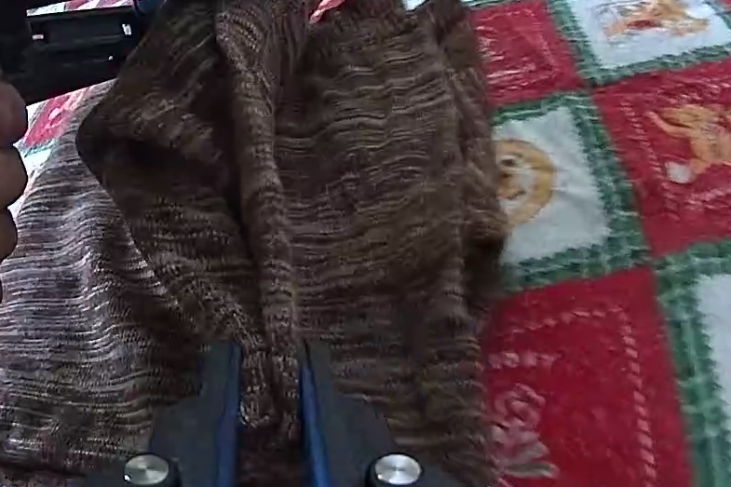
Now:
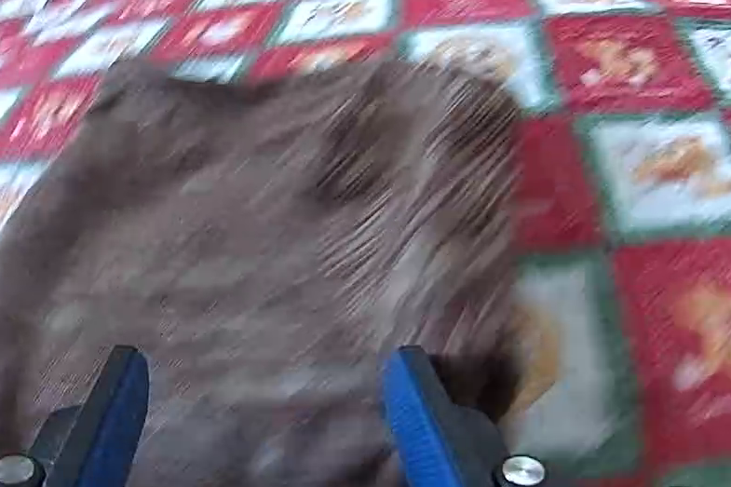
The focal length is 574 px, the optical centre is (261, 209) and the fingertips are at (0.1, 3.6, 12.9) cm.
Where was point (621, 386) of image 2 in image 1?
[617, 191]
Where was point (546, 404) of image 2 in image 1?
[546, 216]
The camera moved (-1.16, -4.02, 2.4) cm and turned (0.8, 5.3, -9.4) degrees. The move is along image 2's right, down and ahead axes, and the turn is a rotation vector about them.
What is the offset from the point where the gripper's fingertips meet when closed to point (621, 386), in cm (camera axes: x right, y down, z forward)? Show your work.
In image 1: (617, 191)
Lens distortion: too large to triangulate
Depth ≈ 14.4 cm
Right of the camera ≈ 11.0 cm
Down from the camera ≈ 5.4 cm
Offset = (right, down, depth) - fingertips = (11.0, 5.4, 14.4) - (0.1, 3.6, 12.9) = (10.9, 1.8, 1.5) cm
Between the fingers? no
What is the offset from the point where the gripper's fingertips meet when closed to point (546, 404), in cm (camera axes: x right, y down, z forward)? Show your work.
In image 1: (546, 216)
Lens distortion: too large to triangulate
Depth ≈ 14.9 cm
Right of the camera ≈ 8.5 cm
Down from the camera ≈ 5.8 cm
Offset = (right, down, depth) - fingertips = (8.5, 5.8, 14.9) - (0.1, 3.6, 12.9) = (8.4, 2.2, 2.0) cm
Between the fingers? no
